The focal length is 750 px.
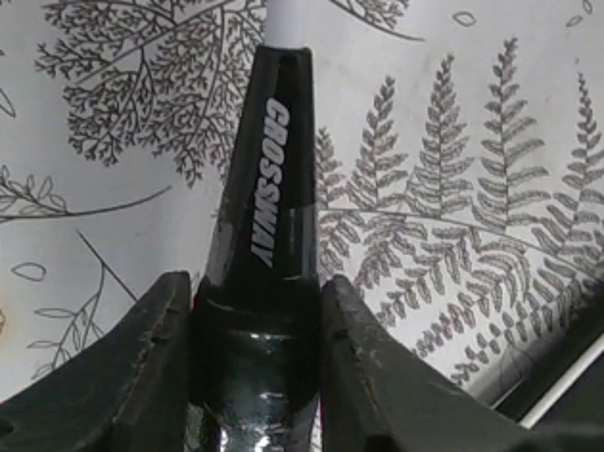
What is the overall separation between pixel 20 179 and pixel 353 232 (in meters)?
0.085

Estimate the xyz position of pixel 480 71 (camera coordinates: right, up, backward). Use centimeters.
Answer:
(4.6, 4.0, -19.4)

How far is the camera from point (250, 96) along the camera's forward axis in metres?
0.124

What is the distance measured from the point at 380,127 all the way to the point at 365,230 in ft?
0.091

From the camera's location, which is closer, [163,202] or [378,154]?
[163,202]

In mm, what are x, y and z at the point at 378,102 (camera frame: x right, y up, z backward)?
(19, 30, -184)

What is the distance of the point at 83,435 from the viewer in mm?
70

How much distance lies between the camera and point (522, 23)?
0.639ft

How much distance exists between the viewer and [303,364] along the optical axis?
0.417 ft

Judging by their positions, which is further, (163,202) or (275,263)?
(163,202)

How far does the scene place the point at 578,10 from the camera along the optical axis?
0.202 meters

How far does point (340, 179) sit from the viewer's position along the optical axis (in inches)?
7.38

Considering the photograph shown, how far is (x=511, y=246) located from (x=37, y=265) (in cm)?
13.4

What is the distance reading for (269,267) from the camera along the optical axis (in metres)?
0.126

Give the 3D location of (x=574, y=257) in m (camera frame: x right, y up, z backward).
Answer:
(0.084, -0.010, -0.237)

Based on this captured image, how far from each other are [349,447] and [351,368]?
0.044 feet

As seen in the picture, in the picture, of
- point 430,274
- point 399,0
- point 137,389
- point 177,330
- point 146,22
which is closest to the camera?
point 137,389

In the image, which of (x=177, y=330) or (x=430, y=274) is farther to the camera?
(x=430, y=274)

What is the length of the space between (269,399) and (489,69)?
11.3cm

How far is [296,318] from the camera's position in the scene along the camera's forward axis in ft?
0.414

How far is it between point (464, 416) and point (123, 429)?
0.035 metres

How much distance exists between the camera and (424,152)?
0.196 m

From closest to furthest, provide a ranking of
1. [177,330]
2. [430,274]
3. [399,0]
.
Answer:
[177,330] < [399,0] < [430,274]
